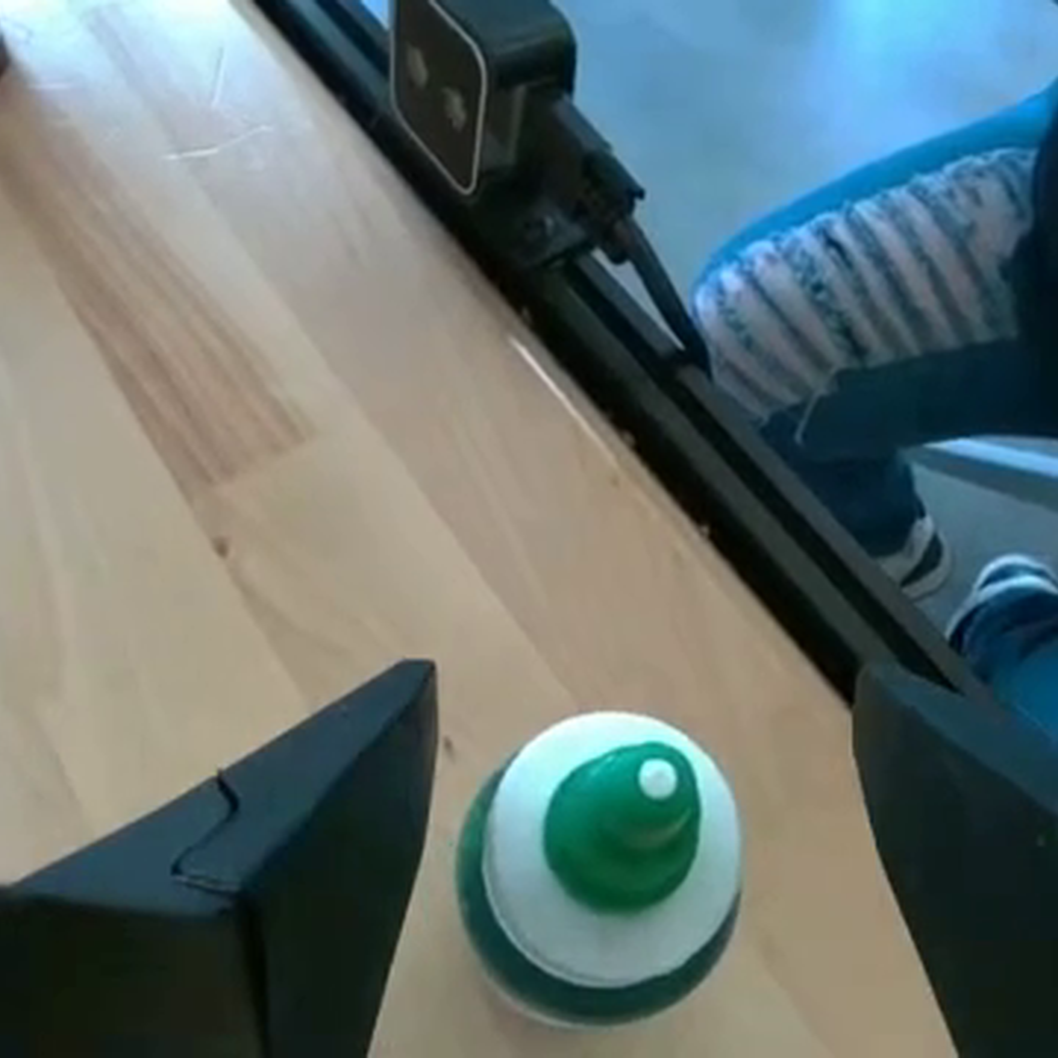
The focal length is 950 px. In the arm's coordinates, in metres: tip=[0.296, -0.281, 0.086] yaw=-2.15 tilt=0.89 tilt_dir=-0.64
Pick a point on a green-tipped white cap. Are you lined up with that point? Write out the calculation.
Green-tipped white cap: at (606, 853)
Going straight down, the gripper lands at: (643, 704)
Error right in the image ~ -0.007 m
Error up in the image ~ -0.019 m
Image right, in the arm's axes = (cos(yaw), sin(yaw)) = (cos(-2.15), sin(-2.15)) = (-0.547, -0.837)
Image up, in the arm's axes = (-sin(yaw), cos(yaw)) = (0.837, -0.547)
Move = error right * image right + error up * image up = -0.007 * (-0.547, -0.837) + (-0.019) * (0.837, -0.547) = (-0.012, 0.016) m
New position = tip + move = (0.296, -0.281) + (-0.012, 0.016) = (0.284, -0.265) m
Distance to move = sqrt((-0.012)**2 + 0.016**2) = 0.02000 m
Lined up (within 0.02 m)? 0.02000 >= 0.02, so no
